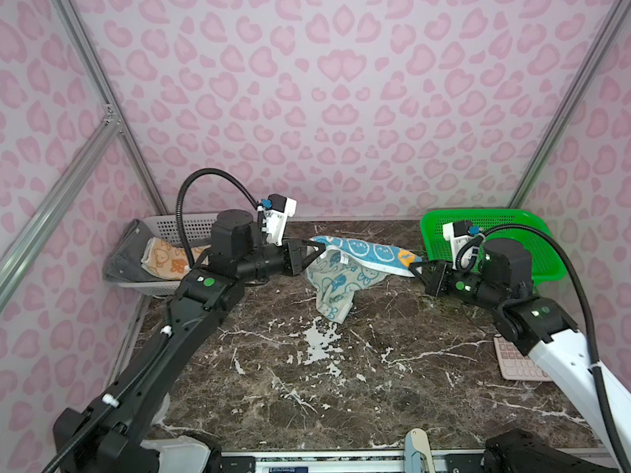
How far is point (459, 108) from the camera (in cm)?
96.9
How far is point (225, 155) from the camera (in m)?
1.076
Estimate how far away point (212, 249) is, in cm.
55.4
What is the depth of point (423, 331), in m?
0.965
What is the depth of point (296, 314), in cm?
99.6
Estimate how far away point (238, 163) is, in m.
1.095
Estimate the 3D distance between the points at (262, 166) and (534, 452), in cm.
94.6
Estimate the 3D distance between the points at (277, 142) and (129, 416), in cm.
81.9
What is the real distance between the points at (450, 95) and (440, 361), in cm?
69.9
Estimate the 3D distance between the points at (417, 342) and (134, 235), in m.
0.824
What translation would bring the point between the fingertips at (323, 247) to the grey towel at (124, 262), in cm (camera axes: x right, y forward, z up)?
-52.6, 24.5, -4.0
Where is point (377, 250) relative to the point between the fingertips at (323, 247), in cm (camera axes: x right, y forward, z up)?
10.9, 2.5, -0.7
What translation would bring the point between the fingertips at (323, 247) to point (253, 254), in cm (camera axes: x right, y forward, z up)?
-12.1, -9.6, -1.4
